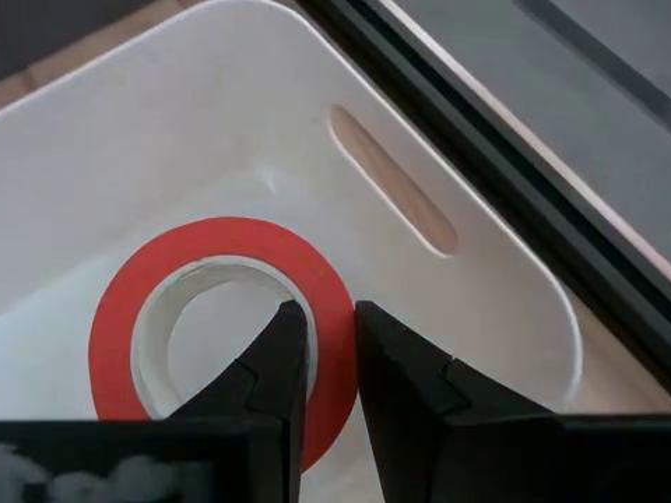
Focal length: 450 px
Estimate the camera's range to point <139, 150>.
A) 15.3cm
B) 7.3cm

A)

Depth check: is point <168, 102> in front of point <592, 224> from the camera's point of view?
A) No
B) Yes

B)

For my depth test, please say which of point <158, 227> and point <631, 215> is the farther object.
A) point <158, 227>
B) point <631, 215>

B)

